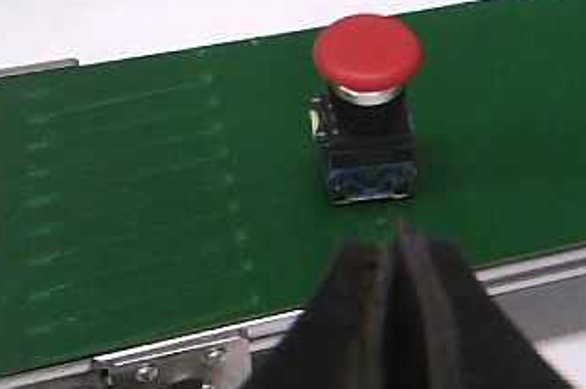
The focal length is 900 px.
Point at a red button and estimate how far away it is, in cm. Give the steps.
Position in the image: (370, 52)
Endpoints: (313, 52), (421, 52)
Apparent size = 421 - 313 = 108 px
Physical size ≈ 3.8 cm
Distance from the camera = focal length · physical size / apparent size = 900 · 3.8 / 108 = 31.7 cm
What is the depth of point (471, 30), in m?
0.436
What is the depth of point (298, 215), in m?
0.359
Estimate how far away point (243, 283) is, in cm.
33.7
